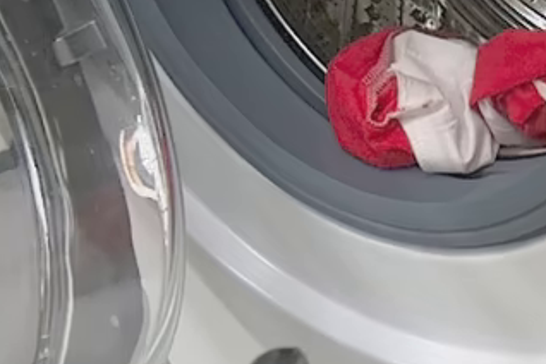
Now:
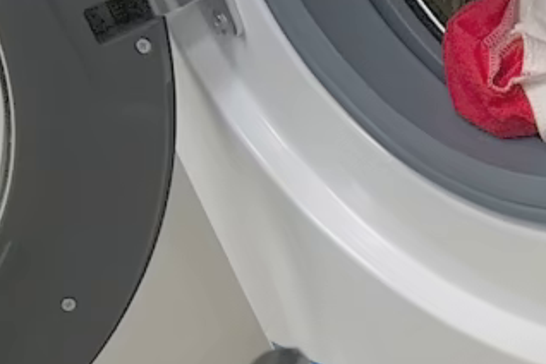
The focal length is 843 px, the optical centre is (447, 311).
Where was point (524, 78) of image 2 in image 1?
[400, 112]
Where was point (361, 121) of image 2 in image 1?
[250, 159]
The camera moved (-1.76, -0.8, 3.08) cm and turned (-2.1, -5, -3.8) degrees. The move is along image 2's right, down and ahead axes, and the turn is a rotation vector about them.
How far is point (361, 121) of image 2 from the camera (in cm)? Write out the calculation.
Match in image 1: (250, 159)
Lens distortion: small
With the camera's turn undone = (250, 159) rotated by (2.1, 5, 3.8) degrees = (336, 119)
Shift in x = 336 - 361 = -25 px
Pixels from centre = 336 - 447 = -111 px
Depth = (focal length × move right - pixels from centre × move ahead) / shift = (843 × (-1.76) - (-111) × 3.08) / (-25) = (-1483.68 - (-341.88)) / (-25) = -1141.8 / (-25) = 45.7 cm
